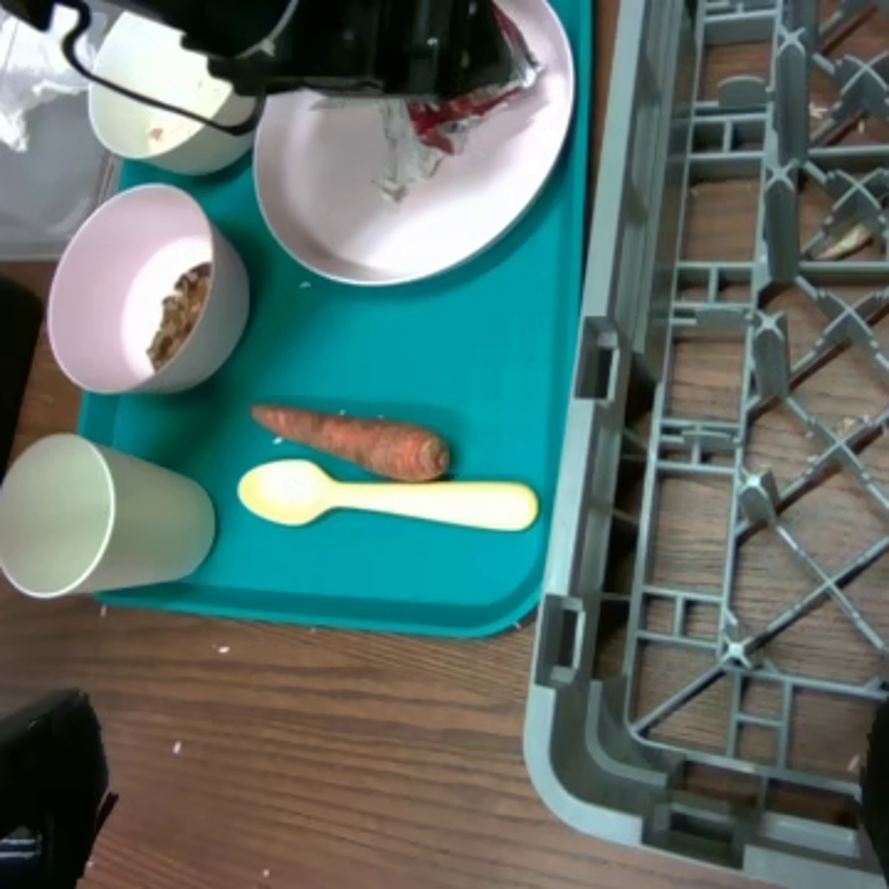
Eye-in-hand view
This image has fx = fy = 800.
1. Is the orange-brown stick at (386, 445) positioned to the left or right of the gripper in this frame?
left
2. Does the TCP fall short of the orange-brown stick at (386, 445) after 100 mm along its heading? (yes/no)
yes
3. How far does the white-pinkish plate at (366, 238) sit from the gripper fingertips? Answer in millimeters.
375
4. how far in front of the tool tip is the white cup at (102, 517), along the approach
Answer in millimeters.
261
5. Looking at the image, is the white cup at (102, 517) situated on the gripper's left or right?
left
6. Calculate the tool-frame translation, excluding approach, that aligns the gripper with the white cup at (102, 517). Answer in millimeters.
left 184 and down 122
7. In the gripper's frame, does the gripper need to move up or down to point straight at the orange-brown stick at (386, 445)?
down
